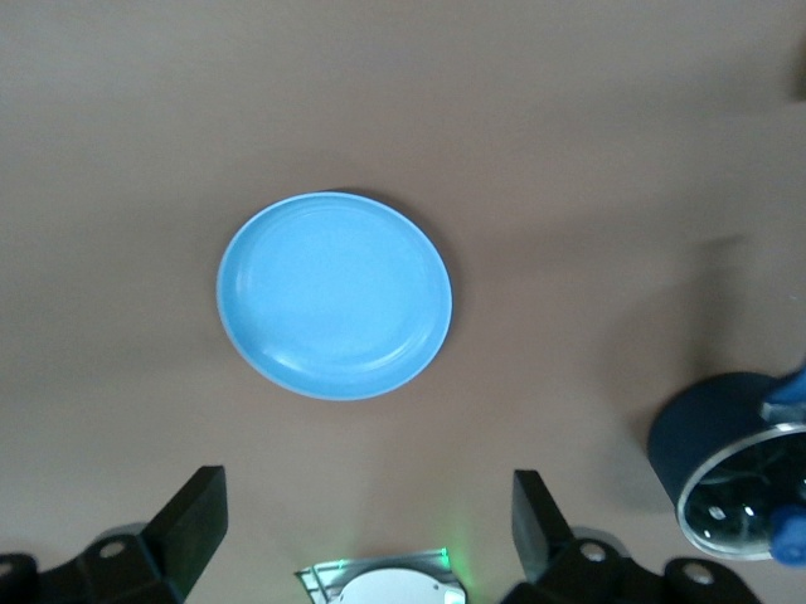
The gap from the gripper tips to the blue plate located at column 334, row 288 is around twenty-seven centimetres.
